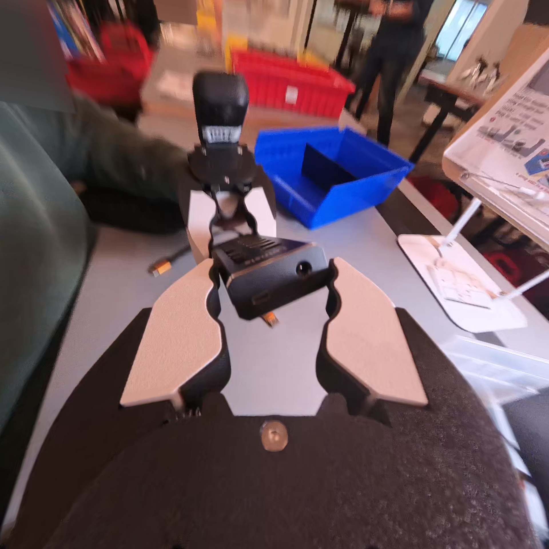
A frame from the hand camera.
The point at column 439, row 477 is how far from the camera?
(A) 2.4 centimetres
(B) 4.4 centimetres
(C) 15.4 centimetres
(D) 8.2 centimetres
(B) 4.4 centimetres
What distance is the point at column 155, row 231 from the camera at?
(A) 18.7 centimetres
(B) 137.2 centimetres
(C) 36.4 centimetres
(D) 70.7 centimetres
(C) 36.4 centimetres
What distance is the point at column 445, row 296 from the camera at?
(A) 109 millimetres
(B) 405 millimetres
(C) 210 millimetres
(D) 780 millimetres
(B) 405 millimetres
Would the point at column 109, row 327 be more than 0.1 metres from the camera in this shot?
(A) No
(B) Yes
(B) Yes
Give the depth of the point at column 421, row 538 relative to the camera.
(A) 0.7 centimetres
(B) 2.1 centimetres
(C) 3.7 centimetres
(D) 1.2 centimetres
(C) 3.7 centimetres
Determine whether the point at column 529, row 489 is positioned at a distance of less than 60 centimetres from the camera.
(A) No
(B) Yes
(B) Yes
